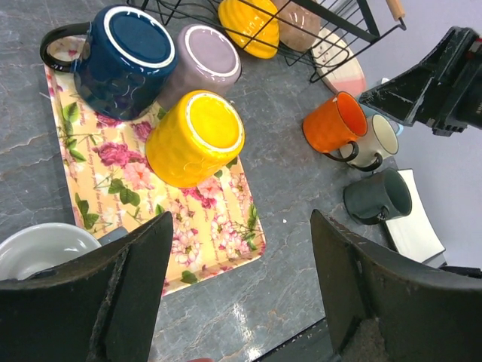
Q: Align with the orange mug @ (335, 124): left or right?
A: Right, judging by the image.
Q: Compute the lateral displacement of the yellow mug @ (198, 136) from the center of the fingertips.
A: Looks like 4.4 cm to the left.
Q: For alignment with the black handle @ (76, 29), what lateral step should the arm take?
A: 15.9 cm to the left.
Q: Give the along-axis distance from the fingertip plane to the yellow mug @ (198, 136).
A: Close to 13.8 cm.
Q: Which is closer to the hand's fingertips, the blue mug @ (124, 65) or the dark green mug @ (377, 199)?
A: It would be the blue mug.
